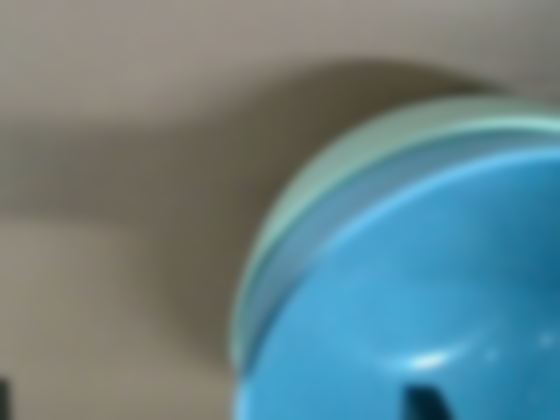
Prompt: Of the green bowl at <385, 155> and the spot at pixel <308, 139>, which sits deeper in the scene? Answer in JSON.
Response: {"estimate": "spot at pixel <308, 139>"}

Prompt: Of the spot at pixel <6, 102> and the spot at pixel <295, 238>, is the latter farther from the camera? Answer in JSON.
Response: {"estimate": false}

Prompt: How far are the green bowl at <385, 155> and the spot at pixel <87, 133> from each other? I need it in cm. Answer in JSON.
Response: {"estimate_cm": 10.0}

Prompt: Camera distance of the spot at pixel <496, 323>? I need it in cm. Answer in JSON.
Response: {"estimate_cm": 24.6}

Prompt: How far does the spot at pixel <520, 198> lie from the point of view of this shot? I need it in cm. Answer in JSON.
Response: {"estimate_cm": 22.6}

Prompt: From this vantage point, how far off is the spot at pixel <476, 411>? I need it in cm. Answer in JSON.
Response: {"estimate_cm": 24.2}

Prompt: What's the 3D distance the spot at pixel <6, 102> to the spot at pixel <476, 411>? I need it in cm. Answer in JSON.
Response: {"estimate_cm": 18.1}

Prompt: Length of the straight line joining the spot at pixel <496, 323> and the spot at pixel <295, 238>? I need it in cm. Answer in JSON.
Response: {"estimate_cm": 10.3}

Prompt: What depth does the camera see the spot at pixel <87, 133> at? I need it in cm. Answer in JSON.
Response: {"estimate_cm": 22.5}

